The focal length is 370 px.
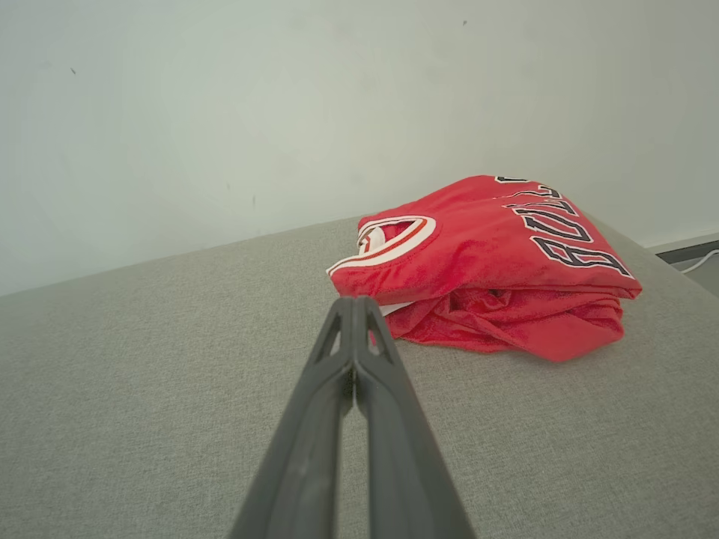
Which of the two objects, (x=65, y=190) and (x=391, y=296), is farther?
(x=65, y=190)

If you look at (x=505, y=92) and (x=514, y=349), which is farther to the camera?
(x=505, y=92)

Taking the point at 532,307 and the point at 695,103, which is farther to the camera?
the point at 695,103

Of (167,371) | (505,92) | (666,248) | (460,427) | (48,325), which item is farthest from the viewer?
(666,248)

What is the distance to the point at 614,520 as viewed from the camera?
0.170 m

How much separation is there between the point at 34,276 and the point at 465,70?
811 millimetres

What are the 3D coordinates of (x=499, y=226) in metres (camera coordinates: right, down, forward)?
(0.098, -0.030, 0.258)

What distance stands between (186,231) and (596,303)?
0.611 metres

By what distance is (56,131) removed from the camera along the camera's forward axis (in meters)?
0.532

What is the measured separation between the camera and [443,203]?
12.81 inches

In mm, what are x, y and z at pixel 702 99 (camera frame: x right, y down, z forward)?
(606, -301, 613)

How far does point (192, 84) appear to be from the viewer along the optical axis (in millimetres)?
521

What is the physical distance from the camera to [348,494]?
20.2 cm

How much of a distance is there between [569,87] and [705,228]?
0.516m

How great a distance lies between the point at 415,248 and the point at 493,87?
44.9cm

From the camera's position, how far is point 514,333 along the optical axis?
249 millimetres

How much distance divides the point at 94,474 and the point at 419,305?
0.239 metres

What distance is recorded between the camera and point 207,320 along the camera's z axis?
1.088 ft

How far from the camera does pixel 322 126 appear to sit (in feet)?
1.873

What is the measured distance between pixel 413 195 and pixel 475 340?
43.1 centimetres

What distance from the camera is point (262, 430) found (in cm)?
23.7

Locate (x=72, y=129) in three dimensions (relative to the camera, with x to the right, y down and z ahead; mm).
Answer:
(-424, -207, 532)

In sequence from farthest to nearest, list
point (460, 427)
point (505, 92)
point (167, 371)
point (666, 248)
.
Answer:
point (666, 248) → point (505, 92) → point (167, 371) → point (460, 427)
